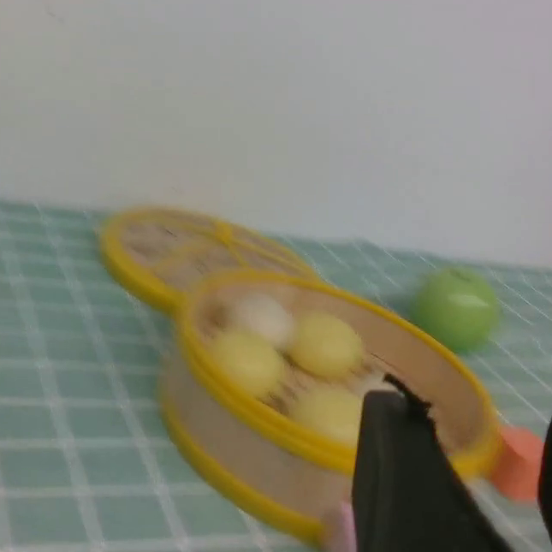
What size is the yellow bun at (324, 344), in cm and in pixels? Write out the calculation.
True span ≈ 5.7 cm
Edges: (293, 335), (364, 357)
Span in pixels = √((364 - 293)² + (357 - 335)²) = 74 px
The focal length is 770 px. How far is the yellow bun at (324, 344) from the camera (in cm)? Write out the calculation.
Distance = focal length × true span / span in pixels = 770 × 5.7 / 74 = 59.3 cm
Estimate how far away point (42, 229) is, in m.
0.73
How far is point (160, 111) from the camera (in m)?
0.78
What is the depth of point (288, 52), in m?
0.80
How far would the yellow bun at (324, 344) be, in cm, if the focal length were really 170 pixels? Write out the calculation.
Distance = focal length × true span / span in pixels = 170 × 5.7 / 74 = 13.1 cm
